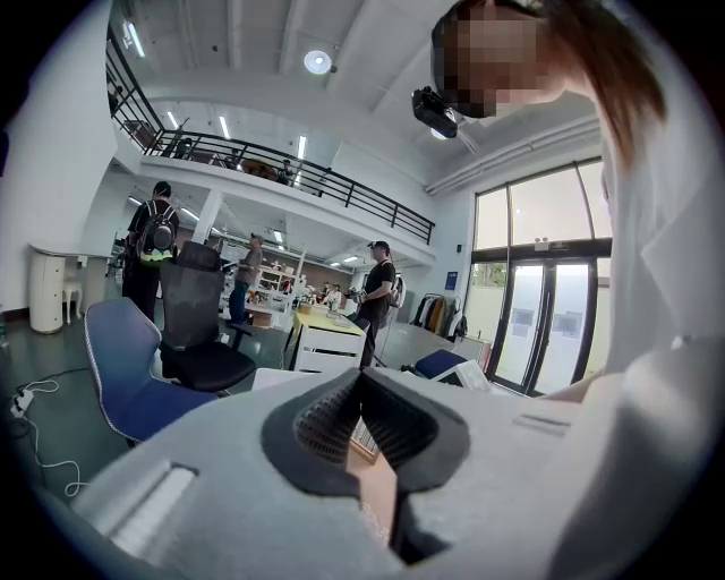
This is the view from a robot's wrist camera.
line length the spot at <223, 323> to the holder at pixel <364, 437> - 3.5 m
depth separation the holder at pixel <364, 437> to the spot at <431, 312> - 3.3 m
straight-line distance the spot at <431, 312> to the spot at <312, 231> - 3.6 m
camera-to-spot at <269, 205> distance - 2.9 m
